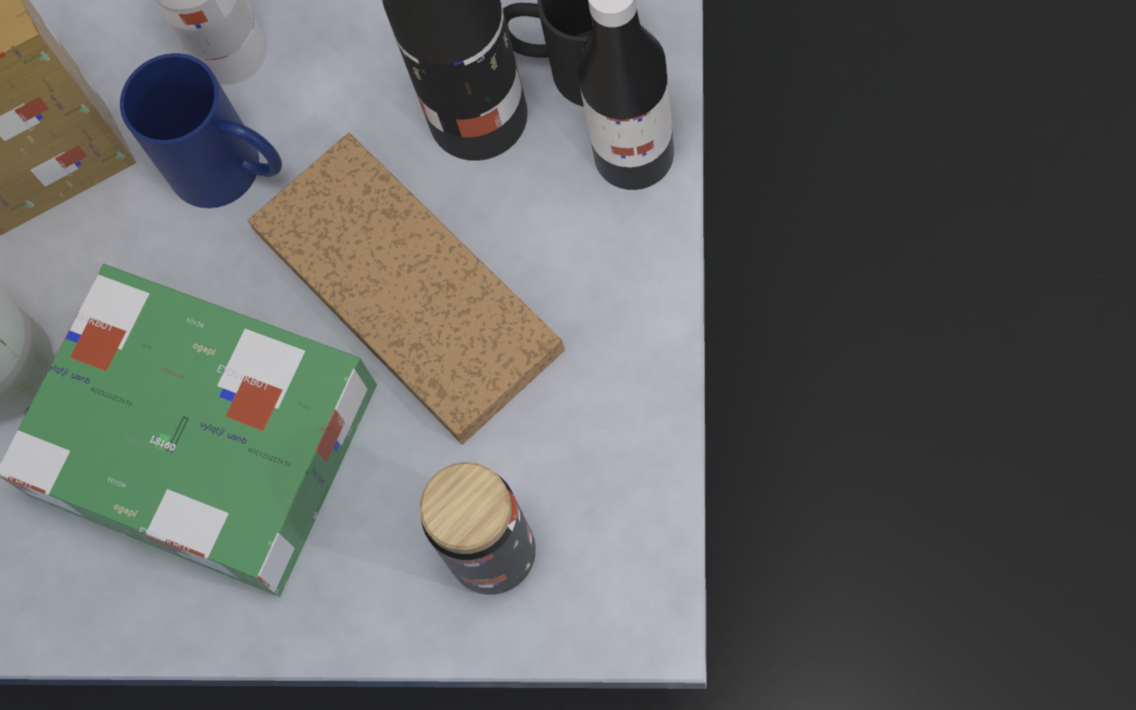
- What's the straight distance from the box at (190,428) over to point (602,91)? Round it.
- 0.4 m.
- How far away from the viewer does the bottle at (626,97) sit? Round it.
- 1.2 m.
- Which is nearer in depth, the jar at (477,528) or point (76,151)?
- The jar at (477,528).
